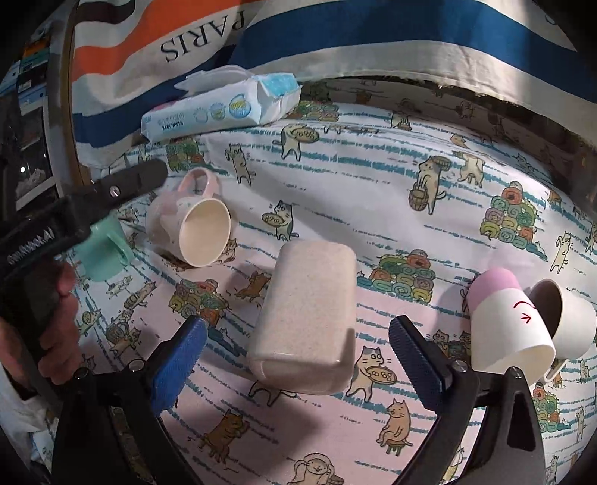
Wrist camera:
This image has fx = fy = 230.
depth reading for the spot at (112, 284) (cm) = 23.6
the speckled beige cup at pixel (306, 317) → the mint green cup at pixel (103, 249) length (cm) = 29.3
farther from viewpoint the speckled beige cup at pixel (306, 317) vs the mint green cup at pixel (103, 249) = mint green cup
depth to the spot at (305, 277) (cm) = 15.7
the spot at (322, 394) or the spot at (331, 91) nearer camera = spot at (322, 394)
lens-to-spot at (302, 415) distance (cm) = 13.4
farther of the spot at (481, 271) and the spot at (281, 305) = spot at (481, 271)
